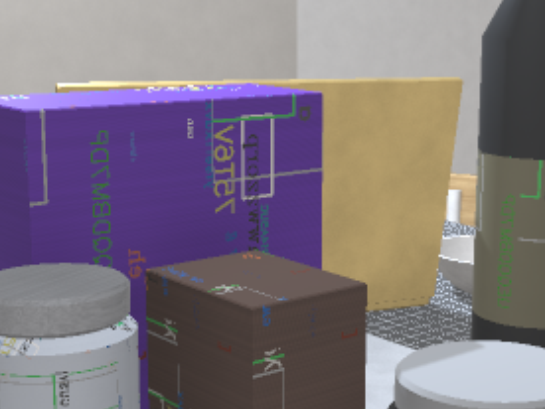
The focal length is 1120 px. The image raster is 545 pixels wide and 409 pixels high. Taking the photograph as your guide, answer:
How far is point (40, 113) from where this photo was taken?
0.472 meters

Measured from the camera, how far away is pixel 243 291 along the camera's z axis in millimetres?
471

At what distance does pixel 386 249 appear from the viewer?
35.26 inches

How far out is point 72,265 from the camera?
1.550 ft

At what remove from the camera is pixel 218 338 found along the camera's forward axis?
46.9 centimetres

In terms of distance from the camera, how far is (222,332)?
18.37 inches

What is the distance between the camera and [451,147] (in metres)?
0.879

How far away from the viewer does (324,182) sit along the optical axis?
2.802 feet

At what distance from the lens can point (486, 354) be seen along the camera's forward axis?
44.0 centimetres
